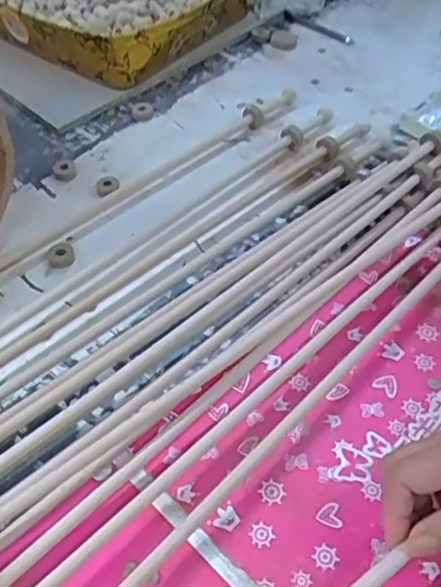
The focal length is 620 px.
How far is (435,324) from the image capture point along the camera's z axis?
1.784ft

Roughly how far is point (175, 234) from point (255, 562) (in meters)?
0.32

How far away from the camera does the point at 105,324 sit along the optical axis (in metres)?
0.54

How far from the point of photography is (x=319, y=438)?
472 mm

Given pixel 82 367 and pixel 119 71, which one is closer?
pixel 82 367

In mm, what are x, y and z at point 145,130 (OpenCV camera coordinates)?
(-88, -191, 726)

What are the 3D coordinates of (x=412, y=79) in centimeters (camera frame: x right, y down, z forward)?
(24.3, -27.3, 80.8)

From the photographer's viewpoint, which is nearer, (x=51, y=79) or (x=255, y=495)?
(x=255, y=495)

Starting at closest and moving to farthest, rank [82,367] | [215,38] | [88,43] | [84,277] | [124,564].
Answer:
[124,564] < [82,367] < [84,277] < [88,43] < [215,38]

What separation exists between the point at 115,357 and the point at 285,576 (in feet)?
0.71

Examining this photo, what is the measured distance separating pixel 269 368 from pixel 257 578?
6.68 inches

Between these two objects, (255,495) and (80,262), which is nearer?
(255,495)

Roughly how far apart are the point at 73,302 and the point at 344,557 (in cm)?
30.5

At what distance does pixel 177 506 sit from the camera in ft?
1.43

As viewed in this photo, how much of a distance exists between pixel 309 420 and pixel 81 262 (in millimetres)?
258

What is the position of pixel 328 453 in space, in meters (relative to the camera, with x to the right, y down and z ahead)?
(0.080, 0.118, 0.465)

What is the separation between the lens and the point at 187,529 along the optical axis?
1.391ft

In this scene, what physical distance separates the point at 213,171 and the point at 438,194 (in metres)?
0.23

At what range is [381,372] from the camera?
0.51 m

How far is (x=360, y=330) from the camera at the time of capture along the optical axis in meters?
0.54

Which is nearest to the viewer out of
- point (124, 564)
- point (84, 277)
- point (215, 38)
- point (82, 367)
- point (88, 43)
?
point (124, 564)

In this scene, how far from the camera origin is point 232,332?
1.751 feet

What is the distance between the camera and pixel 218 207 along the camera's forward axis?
2.100 feet
